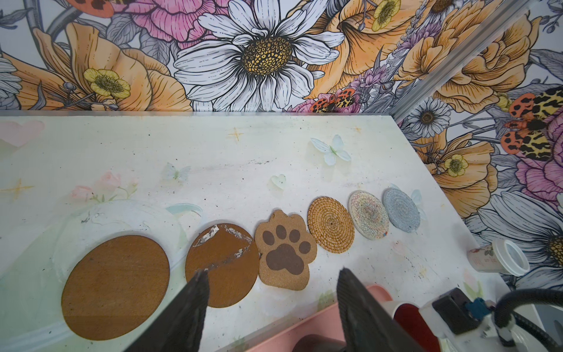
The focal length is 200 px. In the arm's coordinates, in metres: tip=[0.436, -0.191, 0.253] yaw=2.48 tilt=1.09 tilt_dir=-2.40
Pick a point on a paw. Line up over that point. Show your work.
Paw: pixel (285, 250)
Where the gripper would land: (220, 304)
Error right in the image: about 0.099 m
Error up in the image: about 0.075 m
Image right, in the arm's axes = (cos(yaw), sin(yaw)) = (cos(2.48), sin(2.48)) = (-0.789, 0.614)
Image up, in the arm's axes = (-sin(yaw), cos(yaw)) = (-0.614, -0.789)
Move = error right * image right + error up * image up = 0.099 * (-0.789, 0.614) + 0.075 * (-0.614, -0.789) = (-0.124, 0.002) m
New position = tip + move = (0.436, -0.191) + (-0.124, 0.002) = (0.312, -0.189) m
Distance to move = sqrt((-0.124)^2 + 0.002^2) = 0.124 m
Already lined up (within 0.02 m)? 0.124 >= 0.02, so no
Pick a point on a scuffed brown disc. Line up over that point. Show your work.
Scuffed brown disc: pixel (223, 261)
Where the gripper would land: (220, 304)
Error right in the image: about -0.003 m
Error up in the image: about 0.051 m
Image right, in the arm's axes = (cos(yaw), sin(yaw)) = (cos(2.48), sin(2.48)) = (-0.789, 0.614)
Image up, in the arm's axes = (-sin(yaw), cos(yaw)) = (-0.614, -0.789)
Move = error right * image right + error up * image up = -0.003 * (-0.789, 0.614) + 0.051 * (-0.614, -0.789) = (-0.029, -0.042) m
New position = tip + move = (0.436, -0.191) + (-0.029, -0.042) = (0.407, -0.233) m
Distance to move = sqrt((-0.029)^2 + (-0.042)^2) = 0.051 m
Already lined up (within 0.02 m)? 0.051 >= 0.02, so no
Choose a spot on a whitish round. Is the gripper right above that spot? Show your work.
Whitish round: pixel (368, 214)
Where the gripper would land: (220, 304)
Error right in the image: about 0.303 m
Error up in the image: about 0.158 m
Image right, in the arm's axes = (cos(yaw), sin(yaw)) = (cos(2.48), sin(2.48)) = (-0.789, 0.614)
Image up, in the arm's axes = (-sin(yaw), cos(yaw)) = (-0.614, -0.789)
Move = error right * image right + error up * image up = 0.303 * (-0.789, 0.614) + 0.158 * (-0.614, -0.789) = (-0.336, 0.061) m
New position = tip + move = (0.436, -0.191) + (-0.336, 0.061) = (0.100, -0.130) m
Distance to move = sqrt((-0.336)^2 + 0.061^2) = 0.341 m
Lined up (within 0.02 m)? 0.341 >= 0.02, so no
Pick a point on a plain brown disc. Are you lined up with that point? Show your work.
Plain brown disc: pixel (116, 282)
Where the gripper would land: (220, 304)
Error right in the image: about -0.132 m
Error up in the image: about 0.021 m
Image right, in the arm's axes = (cos(yaw), sin(yaw)) = (cos(2.48), sin(2.48)) = (-0.789, 0.614)
Image up, in the arm's axes = (-sin(yaw), cos(yaw)) = (-0.614, -0.789)
Move = error right * image right + error up * image up = -0.132 * (-0.789, 0.614) + 0.021 * (-0.614, -0.789) = (0.091, -0.098) m
New position = tip + move = (0.436, -0.191) + (0.091, -0.098) = (0.527, -0.289) m
Distance to move = sqrt(0.091^2 + (-0.098)^2) = 0.134 m
Lined up (within 0.02 m)? 0.134 >= 0.02, so no
